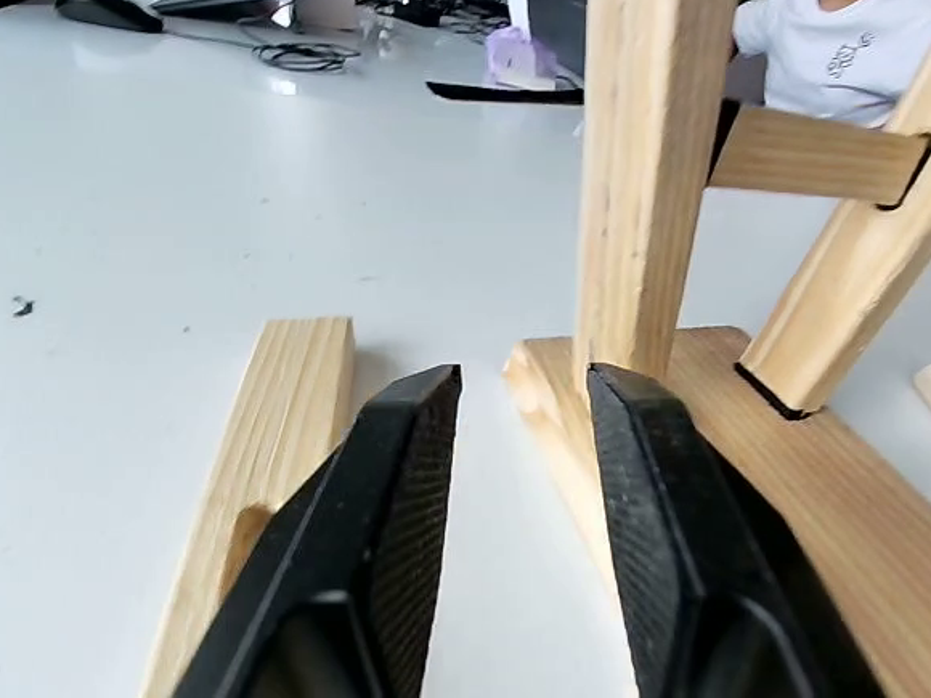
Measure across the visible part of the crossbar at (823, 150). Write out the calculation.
Actual size: about 2.4 cm
Edges: (817, 197), (827, 120)
Size in pixels = sqrt((827 - 817)^2 + (197 - 120)^2) = 78 px
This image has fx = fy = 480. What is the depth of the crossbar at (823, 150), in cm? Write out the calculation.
Depth = focal length * actual size / size in pixels = 480 * 2.4 / 78 = 14.8 cm
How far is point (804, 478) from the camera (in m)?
0.19
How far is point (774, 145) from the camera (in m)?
0.15
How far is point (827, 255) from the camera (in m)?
0.20
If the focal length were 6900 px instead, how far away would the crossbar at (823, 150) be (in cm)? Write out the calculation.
Depth = focal length * actual size / size in pixels = 6900 * 2.4 / 78 = 212.3 cm
